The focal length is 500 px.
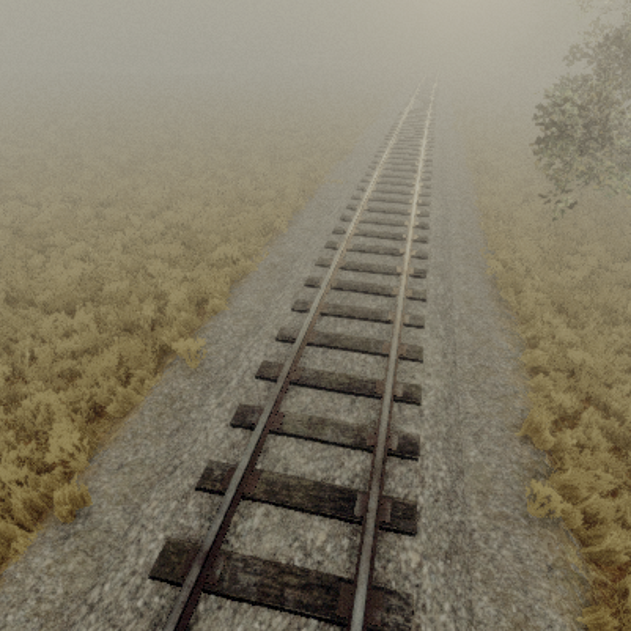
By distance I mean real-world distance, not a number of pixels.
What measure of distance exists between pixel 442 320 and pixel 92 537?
6684 millimetres

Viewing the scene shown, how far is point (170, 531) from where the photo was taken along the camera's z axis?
216 inches

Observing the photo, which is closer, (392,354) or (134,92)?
(392,354)

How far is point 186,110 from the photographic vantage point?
3401 cm

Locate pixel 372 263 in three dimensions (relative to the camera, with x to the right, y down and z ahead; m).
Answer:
(1.31, -1.26, 11.68)

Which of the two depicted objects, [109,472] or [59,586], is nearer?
[59,586]

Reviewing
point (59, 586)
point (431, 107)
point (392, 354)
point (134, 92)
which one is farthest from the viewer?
point (134, 92)

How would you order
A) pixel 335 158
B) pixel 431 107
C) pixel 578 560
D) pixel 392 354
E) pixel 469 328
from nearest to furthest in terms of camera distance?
pixel 578 560 → pixel 392 354 → pixel 469 328 → pixel 335 158 → pixel 431 107

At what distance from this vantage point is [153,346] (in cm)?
902

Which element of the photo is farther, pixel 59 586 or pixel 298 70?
pixel 298 70

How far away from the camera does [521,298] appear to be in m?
11.0

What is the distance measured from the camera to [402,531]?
5.55 meters

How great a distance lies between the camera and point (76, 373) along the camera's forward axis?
878 centimetres

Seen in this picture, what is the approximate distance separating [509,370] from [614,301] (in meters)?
4.15

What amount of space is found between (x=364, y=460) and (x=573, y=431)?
3.31m

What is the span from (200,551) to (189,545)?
12.1 inches

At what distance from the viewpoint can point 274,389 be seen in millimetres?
7217

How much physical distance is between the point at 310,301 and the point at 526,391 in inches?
162

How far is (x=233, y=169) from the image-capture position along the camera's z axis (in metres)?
19.9

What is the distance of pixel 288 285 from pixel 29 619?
708cm
